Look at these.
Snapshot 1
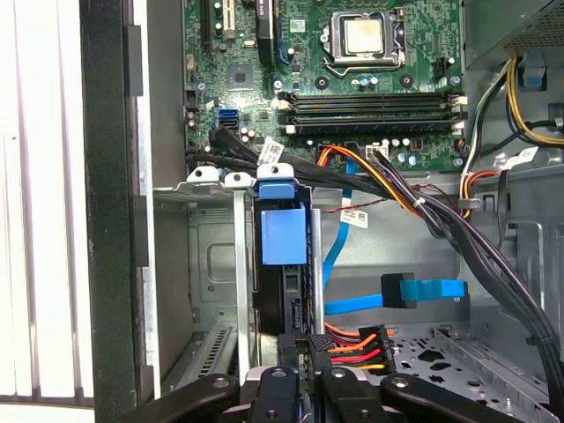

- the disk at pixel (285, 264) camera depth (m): 0.17
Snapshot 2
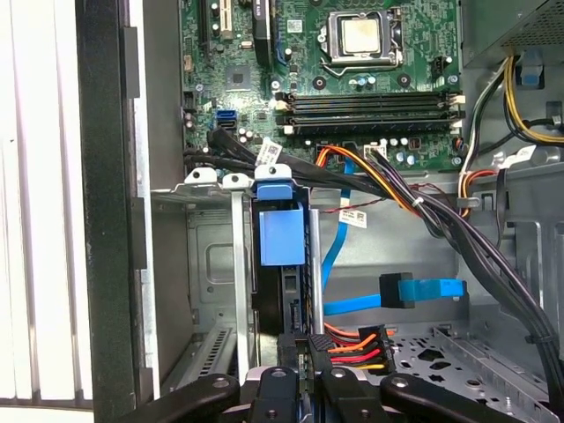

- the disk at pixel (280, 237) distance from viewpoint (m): 0.17
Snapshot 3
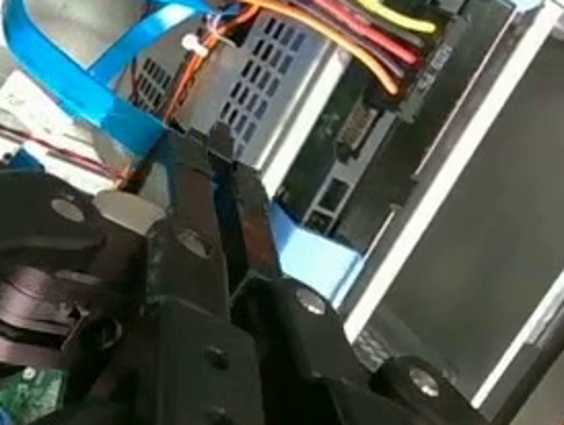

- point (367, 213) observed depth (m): 0.21
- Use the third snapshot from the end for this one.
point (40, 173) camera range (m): 0.32
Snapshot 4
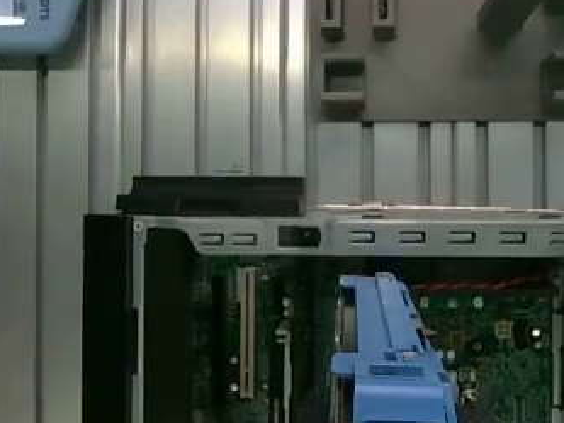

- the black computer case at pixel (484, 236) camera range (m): 0.29
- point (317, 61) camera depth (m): 0.46
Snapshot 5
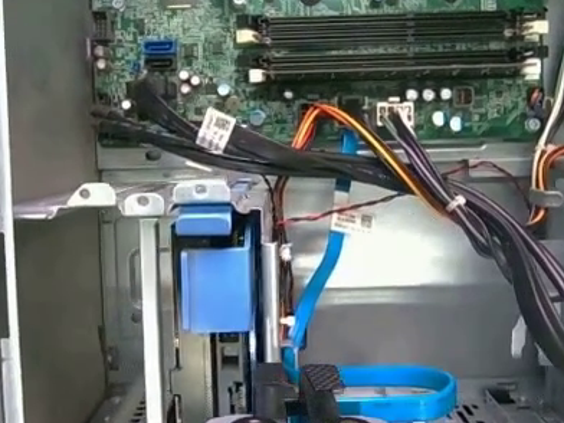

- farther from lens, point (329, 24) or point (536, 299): point (329, 24)
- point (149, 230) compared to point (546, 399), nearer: point (149, 230)
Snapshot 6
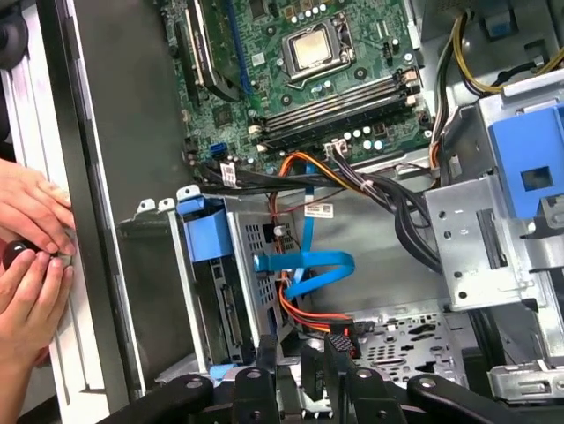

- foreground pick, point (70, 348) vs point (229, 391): point (229, 391)
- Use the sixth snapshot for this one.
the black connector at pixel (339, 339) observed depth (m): 0.16
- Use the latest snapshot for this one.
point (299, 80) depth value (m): 0.35
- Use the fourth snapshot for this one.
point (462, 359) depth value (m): 0.45
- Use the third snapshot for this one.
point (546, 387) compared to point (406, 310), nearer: point (546, 387)
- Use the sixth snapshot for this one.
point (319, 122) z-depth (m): 0.34
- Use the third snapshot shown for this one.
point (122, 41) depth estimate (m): 0.26
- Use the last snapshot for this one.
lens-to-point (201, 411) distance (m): 0.10
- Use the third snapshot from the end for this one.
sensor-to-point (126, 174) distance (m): 0.50
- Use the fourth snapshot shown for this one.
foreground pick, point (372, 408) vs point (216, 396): point (372, 408)
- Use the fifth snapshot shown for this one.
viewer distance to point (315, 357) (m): 0.34
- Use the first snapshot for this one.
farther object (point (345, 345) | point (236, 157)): point (236, 157)
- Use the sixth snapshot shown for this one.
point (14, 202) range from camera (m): 0.44
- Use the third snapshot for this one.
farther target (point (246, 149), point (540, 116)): point (540, 116)
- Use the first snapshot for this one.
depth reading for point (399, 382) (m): 0.10
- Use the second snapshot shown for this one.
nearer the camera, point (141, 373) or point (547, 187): point (141, 373)
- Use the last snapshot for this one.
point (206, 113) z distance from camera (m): 0.38
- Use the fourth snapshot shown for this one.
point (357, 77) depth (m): 0.44
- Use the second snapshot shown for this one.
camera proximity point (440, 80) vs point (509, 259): point (509, 259)
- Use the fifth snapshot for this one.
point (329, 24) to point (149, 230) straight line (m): 0.17
